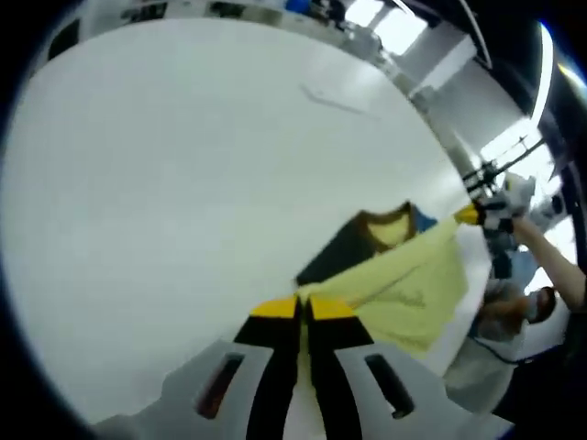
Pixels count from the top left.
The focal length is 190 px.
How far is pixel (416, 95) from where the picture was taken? approx. 277.2 cm
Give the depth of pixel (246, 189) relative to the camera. approx. 18.3 cm
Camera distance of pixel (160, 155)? approx. 15.4 cm
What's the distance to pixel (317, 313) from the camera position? approx. 9.1 cm
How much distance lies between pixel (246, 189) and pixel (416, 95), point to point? approx. 416.5 cm
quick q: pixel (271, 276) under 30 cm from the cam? yes
